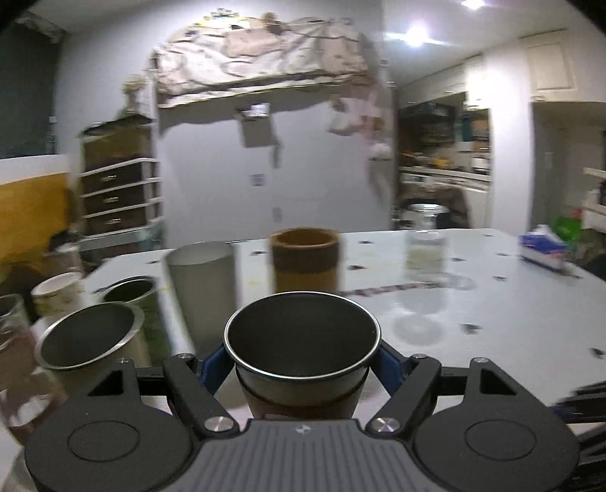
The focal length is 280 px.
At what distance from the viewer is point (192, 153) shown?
114.5 centimetres

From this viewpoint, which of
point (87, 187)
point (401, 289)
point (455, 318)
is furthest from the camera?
point (87, 187)

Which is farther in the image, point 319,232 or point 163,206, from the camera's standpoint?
point 163,206

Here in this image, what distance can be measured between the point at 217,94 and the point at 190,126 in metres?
0.195

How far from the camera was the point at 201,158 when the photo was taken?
116.1 cm

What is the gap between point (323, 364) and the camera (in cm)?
16.7

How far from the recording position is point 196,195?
4.005 ft

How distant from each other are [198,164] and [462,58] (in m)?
2.321

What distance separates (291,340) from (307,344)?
0.010 metres

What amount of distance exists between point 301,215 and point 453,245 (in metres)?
0.816

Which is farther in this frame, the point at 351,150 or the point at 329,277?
the point at 351,150

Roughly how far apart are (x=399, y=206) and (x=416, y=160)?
2.155 meters

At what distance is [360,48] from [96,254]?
4.931 feet

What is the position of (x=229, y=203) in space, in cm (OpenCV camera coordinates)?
(-33.9, -34.3, 126.1)

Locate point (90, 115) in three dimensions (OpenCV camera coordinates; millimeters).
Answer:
(-1065, -811, 948)

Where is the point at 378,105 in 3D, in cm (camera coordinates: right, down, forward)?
(36.6, -83.5, 115.8)

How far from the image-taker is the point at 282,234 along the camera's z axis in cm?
28.6

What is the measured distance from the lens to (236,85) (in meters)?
1.019

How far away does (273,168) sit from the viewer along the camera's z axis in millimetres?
1231

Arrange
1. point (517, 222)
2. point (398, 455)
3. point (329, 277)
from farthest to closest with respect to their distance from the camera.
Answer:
point (517, 222)
point (329, 277)
point (398, 455)

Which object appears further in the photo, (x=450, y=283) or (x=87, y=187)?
(x=87, y=187)

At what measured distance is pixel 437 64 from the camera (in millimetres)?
1844

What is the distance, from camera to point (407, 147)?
3.216m
